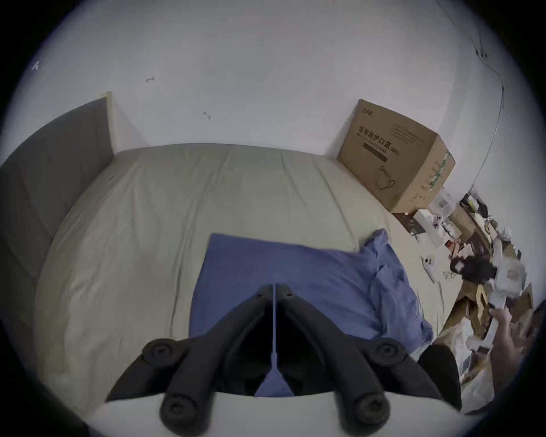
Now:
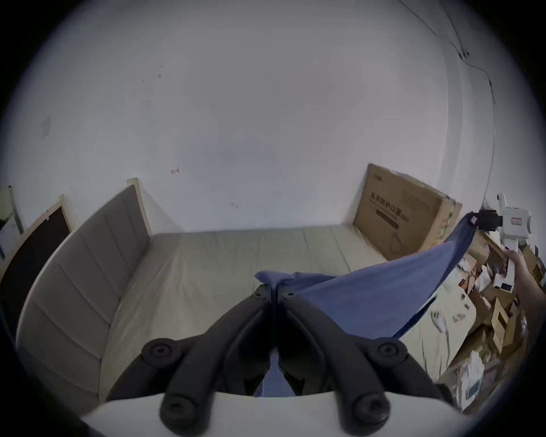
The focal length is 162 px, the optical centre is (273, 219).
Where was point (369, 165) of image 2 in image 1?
[360, 100]
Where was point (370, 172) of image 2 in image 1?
[360, 107]
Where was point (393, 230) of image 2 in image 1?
[380, 163]
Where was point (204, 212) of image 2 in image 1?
[174, 122]
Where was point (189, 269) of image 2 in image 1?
[144, 173]
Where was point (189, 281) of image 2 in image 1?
[140, 183]
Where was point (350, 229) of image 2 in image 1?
[334, 163]
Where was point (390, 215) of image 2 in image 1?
[379, 148]
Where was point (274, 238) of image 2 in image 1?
[246, 152]
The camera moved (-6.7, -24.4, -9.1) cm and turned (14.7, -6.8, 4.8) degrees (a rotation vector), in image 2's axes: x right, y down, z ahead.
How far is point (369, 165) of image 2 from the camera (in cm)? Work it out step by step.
Match in image 1: (360, 100)
Lens distortion: too large to triangulate
Depth ~ 100.6 cm
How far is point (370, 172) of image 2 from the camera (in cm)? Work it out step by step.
Match in image 1: (360, 107)
Lens distortion: too large to triangulate
Depth ~ 101.2 cm
